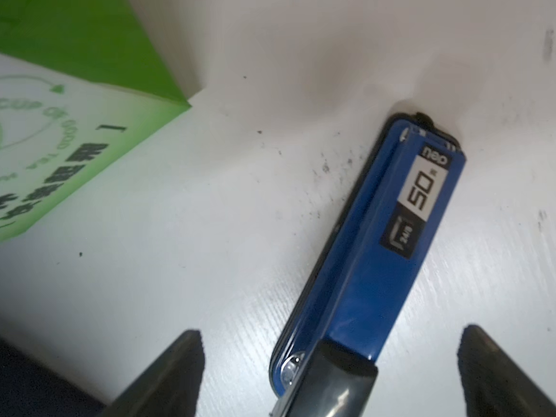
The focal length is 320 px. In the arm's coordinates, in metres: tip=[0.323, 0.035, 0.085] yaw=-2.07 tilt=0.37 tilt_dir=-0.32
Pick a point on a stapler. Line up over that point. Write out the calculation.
Stapler: at (384, 233)
Spot straight below the gripper: (332, 291)
Offset right in the image ≈ 0.020 m
Offset up in the image ≈ 0.022 m
Image right, in the arm's axes = (cos(yaw), sin(yaw)) = (cos(-2.07), sin(-2.07)) = (-0.479, -0.878)
Image up, in the arm's axes = (-sin(yaw), cos(yaw)) = (0.878, -0.479)
Move = offset right × image right + offset up × image up = 0.020 × (-0.479, -0.878) + 0.022 × (0.878, -0.479) = (0.010, -0.028) m
Target = tip + move = (0.323, 0.035) + (0.010, -0.028) = (0.333, 0.007) m
Distance to move = √(0.010² + (-0.028)²) = 0.030 m
Lined up to begin with (within 0.02 m)? 0.030 ≥ 0.02, so no
